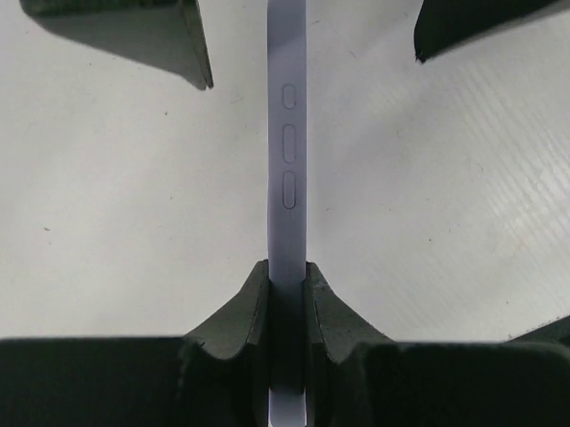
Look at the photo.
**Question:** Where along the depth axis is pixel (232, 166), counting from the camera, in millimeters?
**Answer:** 259 millimeters.

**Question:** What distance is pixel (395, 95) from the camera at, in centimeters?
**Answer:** 21.1 centimeters.

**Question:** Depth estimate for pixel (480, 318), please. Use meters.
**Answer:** 0.230 meters.

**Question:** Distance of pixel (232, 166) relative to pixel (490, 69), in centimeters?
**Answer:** 16.2 centimeters.

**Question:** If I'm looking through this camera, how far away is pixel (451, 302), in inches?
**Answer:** 9.2 inches.

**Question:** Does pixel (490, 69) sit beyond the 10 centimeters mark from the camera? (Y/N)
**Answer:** Y.

